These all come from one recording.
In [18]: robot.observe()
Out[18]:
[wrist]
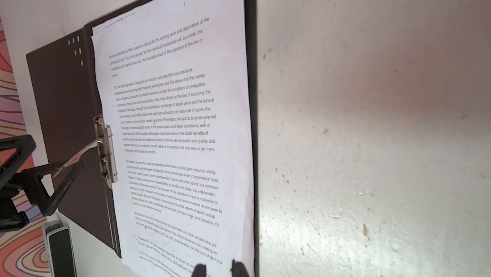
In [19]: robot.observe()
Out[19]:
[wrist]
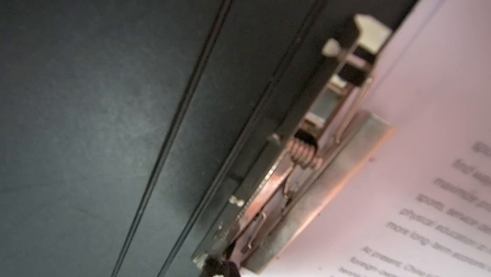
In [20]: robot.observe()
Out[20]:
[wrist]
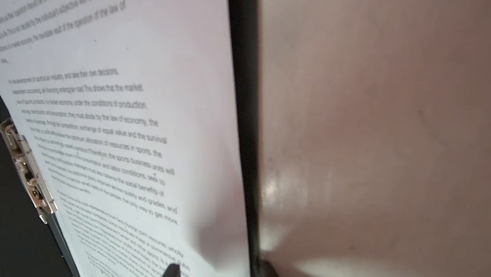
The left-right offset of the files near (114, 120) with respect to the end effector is 44 mm left.
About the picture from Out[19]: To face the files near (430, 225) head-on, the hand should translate 77 mm right and 28 mm up.
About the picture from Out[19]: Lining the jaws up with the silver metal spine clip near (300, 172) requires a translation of 28 mm right and 48 mm up.
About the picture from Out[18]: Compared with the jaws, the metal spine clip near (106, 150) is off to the left.
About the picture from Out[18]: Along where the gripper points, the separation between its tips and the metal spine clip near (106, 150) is 216 mm.
